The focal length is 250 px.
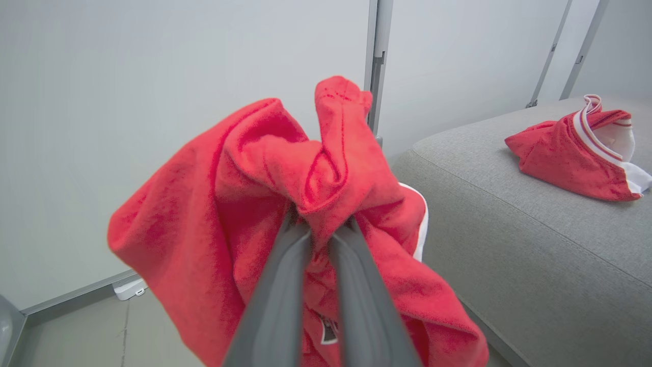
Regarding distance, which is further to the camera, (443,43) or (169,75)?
(443,43)

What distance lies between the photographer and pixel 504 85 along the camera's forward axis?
3.535 feet

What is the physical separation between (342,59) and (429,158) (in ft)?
1.116

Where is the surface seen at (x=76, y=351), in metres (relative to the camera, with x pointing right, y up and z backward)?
(-0.538, -0.381, -0.495)

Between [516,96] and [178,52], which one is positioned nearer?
[178,52]

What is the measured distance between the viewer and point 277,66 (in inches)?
22.17

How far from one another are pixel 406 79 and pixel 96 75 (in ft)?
2.491

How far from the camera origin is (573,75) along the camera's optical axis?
41.68 inches

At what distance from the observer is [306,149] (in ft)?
0.298

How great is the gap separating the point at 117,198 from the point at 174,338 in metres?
0.325

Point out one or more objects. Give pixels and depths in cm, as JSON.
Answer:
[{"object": "seat", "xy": [535, 244], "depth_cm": 34.3}]

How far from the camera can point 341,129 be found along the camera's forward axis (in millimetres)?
97

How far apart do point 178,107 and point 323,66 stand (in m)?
0.346

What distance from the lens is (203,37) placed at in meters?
0.466

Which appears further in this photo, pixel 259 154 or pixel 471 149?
pixel 471 149

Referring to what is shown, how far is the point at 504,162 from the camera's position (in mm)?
441

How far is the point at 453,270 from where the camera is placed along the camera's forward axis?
18.41 inches

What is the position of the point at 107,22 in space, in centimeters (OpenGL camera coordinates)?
(-35.6, 25.1, -38.5)
